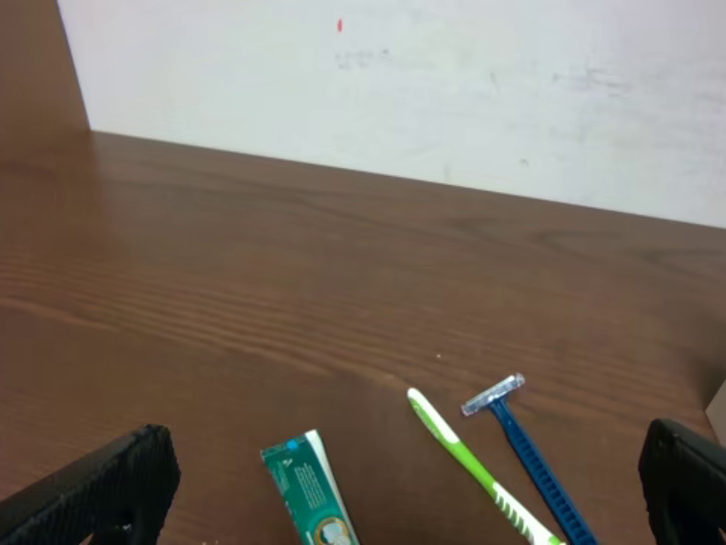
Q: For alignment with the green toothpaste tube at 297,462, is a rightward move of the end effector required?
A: no
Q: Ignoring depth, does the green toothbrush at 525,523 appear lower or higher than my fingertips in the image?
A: In the image, the green toothbrush at 525,523 appears lower than the fingertips.
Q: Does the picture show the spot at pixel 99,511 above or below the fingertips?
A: In the picture, the spot at pixel 99,511 is below the fingertips.
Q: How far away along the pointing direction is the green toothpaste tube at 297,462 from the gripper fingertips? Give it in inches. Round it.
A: The green toothpaste tube at 297,462 is 5 in ahead.
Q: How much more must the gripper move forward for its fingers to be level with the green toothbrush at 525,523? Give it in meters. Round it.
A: About 0.09 m.
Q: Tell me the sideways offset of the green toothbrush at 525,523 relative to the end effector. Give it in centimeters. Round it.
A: For the green toothbrush at 525,523: 6 cm right.
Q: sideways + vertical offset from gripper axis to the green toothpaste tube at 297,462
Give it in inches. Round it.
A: Shift 2 in left and 5 in down.
